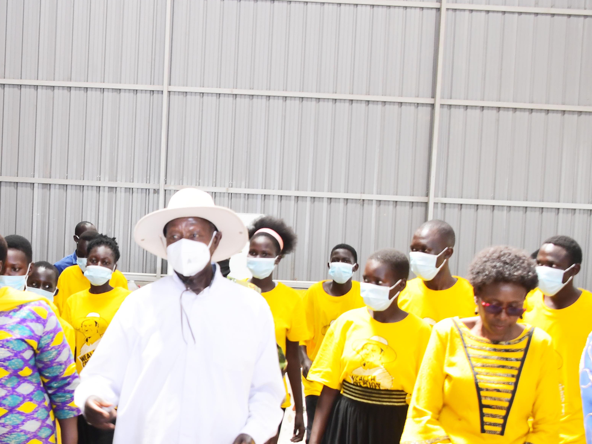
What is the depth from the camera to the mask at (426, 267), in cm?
410.0
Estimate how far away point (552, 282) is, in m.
3.69
